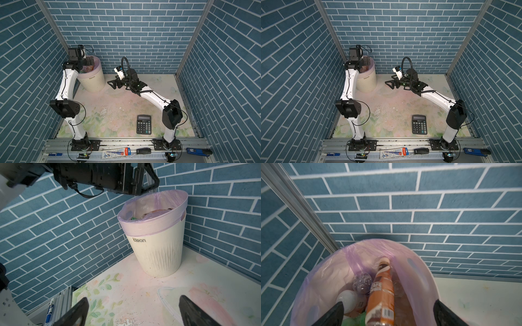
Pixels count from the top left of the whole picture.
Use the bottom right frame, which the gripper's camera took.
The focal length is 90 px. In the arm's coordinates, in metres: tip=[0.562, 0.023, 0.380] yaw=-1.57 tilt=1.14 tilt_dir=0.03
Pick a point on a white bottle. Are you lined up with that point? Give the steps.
White bottle: at (350, 299)
Where the gripper would land, going straight down: (390, 315)
Gap right in the picture ≈ -0.120 m
Gap up in the picture ≈ 0.047 m
Picture right, in the arm's axes = (cos(yaw), sin(yaw)) = (cos(-1.57), sin(-1.57)) = (0.001, -1.000)
Picture up, in the arm's axes = (-sin(yaw), cos(yaw)) = (1.000, 0.001)
Move = gap right × picture right + gap up × picture up = -0.120 × (0.001, -1.000) + 0.047 × (1.000, 0.001) = (0.047, 0.120) m
New position = tip + move = (0.562, 0.023) + (0.047, 0.120) = (0.609, 0.143) m
Length of the move = √(0.047² + 0.120²) = 0.129 m
Lined up (within 0.02 m)? 0.129 ≥ 0.02, so no
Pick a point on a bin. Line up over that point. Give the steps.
Bin: at (423, 275)
Where the gripper would land, going straight down: (390, 315)
Gap right in the picture ≈ 0.072 m
Gap up in the picture ≈ 0.065 m
Picture right, in the arm's axes = (cos(yaw), sin(yaw)) = (cos(-1.57), sin(-1.57)) = (0.001, -1.000)
Picture up, in the arm's axes = (-sin(yaw), cos(yaw)) = (1.000, 0.001)
Move = gap right × picture right + gap up × picture up = 0.072 × (0.001, -1.000) + 0.065 × (1.000, 0.001) = (0.065, -0.072) m
New position = tip + move = (0.562, 0.023) + (0.065, -0.072) = (0.627, -0.049) m
Length of the move = √(0.065² + (-0.072)²) = 0.097 m
Lined up already (within 0.02 m)? 0.097 ≥ 0.02, so no
